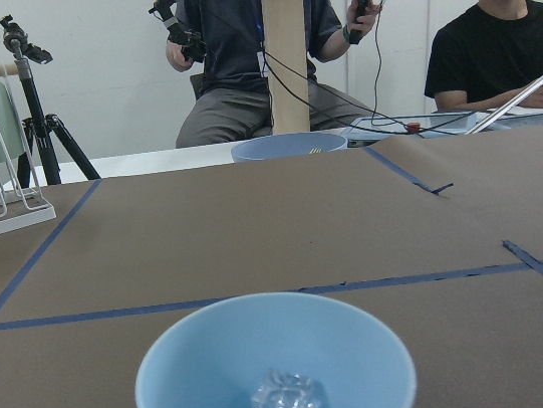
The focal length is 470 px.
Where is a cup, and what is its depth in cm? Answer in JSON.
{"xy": [202, 403], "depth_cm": 15.7}
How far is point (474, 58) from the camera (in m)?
1.52
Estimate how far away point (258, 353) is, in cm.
16.6
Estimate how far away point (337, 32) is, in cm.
152.3
